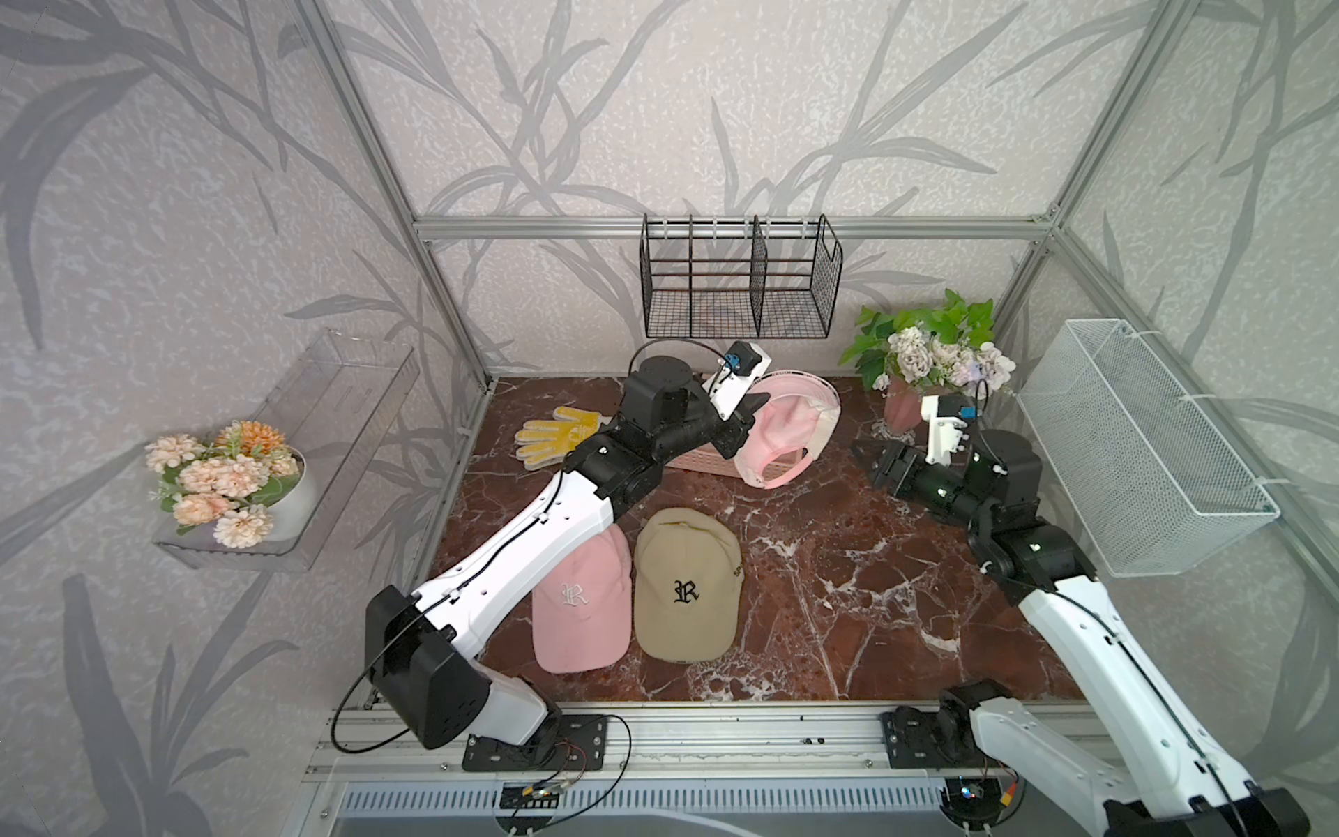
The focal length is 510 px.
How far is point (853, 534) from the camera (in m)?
0.973
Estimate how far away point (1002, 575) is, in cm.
51.7
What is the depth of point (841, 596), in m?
0.896
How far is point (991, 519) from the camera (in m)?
0.545
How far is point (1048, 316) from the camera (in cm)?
101.2
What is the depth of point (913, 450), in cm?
63.0
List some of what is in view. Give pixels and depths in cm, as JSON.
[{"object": "beige baseball cap", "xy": [687, 567], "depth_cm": 83.0}, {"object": "artificial flower bouquet green leaves", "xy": [951, 343], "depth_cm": 87.0}]
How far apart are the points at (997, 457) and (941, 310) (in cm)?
43.6
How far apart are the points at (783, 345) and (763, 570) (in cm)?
53.9
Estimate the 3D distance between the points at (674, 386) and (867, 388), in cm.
50.1
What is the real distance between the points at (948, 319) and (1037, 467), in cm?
42.6
